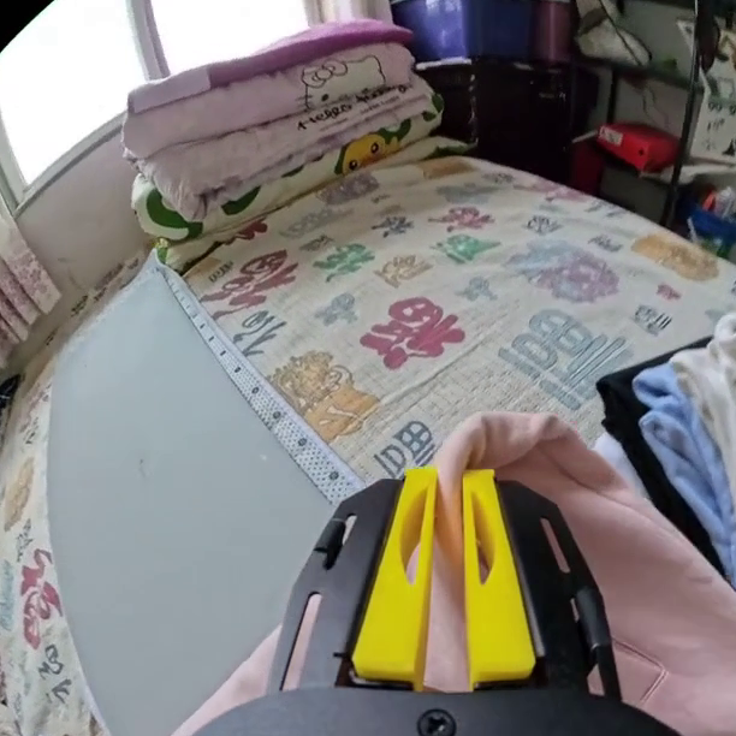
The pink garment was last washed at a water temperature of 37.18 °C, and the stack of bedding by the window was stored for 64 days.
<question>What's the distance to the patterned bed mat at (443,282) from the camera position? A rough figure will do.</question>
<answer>68 cm.</answer>
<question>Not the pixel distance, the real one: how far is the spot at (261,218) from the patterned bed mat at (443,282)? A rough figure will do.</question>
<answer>73 cm.</answer>
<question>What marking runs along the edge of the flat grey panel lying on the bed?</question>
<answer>It has a pale strip covered with small dark dots.</answer>
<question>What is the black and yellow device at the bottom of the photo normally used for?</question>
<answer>Gripping and picking things up</answer>
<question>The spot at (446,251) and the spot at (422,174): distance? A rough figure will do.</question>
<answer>54 cm.</answer>
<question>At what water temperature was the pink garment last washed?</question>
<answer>37.18 °C</answer>
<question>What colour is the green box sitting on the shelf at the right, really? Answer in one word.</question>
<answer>Red</answer>
